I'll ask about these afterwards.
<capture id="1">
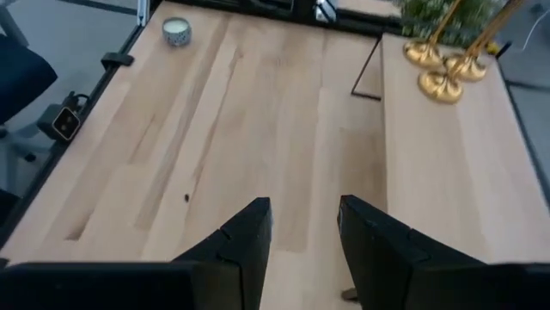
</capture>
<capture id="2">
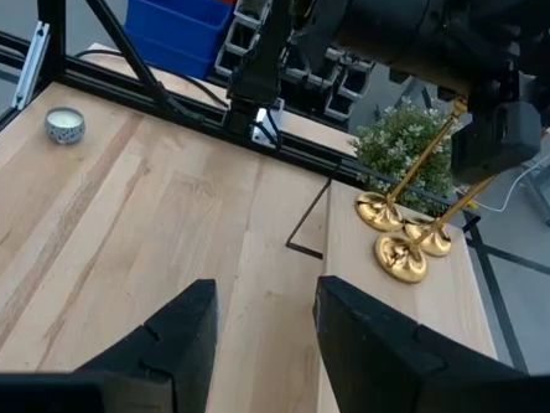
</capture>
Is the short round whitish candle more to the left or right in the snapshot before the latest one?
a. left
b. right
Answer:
a
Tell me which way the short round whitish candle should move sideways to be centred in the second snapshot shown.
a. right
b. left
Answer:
a
